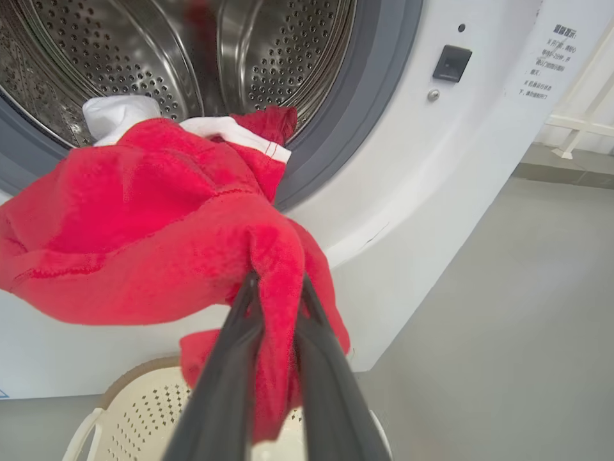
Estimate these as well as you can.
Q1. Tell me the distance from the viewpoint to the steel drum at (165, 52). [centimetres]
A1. around 45.8 cm

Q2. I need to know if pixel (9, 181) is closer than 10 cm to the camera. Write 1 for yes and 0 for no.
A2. 0

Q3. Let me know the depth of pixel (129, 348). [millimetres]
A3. around 327 mm

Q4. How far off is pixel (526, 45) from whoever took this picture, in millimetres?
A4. around 200 mm

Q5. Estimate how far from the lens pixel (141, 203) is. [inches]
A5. around 5.5 in

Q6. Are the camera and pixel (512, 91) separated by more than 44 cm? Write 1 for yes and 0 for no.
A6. 0

